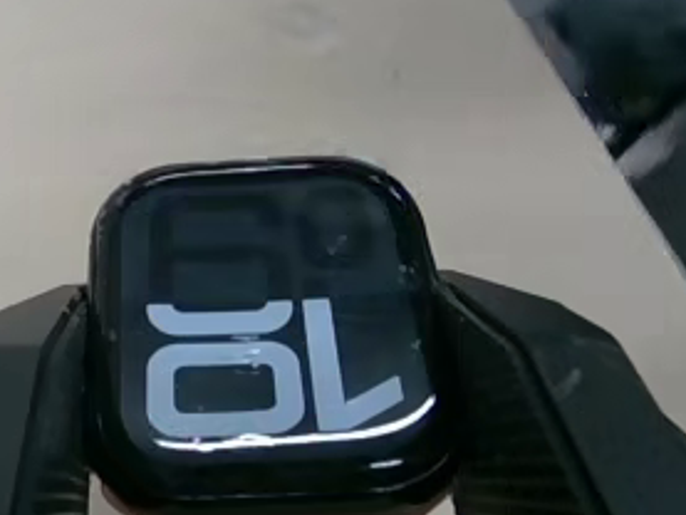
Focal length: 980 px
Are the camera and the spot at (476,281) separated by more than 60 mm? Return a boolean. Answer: True
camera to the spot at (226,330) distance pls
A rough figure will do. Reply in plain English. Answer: Approximately 89 mm.
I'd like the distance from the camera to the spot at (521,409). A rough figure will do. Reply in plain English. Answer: I'd say 78 mm.
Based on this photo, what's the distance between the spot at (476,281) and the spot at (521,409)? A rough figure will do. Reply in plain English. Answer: Around 25 mm.
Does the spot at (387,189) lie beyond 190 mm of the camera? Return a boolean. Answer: False
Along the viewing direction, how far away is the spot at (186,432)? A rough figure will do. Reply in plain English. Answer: Approximately 82 mm.
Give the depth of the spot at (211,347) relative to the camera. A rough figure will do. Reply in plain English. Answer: It's roughly 88 mm from the lens.
